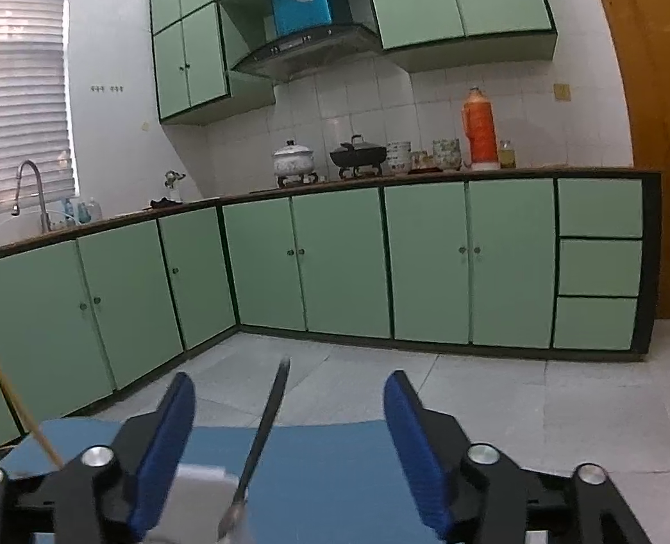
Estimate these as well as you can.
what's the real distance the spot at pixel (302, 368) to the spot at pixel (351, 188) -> 2.7 feet
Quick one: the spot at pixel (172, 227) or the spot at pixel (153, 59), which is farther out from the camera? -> The spot at pixel (153, 59)
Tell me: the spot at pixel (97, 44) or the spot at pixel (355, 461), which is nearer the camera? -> The spot at pixel (355, 461)
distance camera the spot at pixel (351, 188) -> 5.6 feet
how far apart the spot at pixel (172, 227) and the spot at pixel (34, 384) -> 3.2 feet
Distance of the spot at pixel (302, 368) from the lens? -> 5.7 feet
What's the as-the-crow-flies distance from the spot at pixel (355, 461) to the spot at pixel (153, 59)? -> 8.9 feet
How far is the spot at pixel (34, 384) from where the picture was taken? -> 3.7 feet
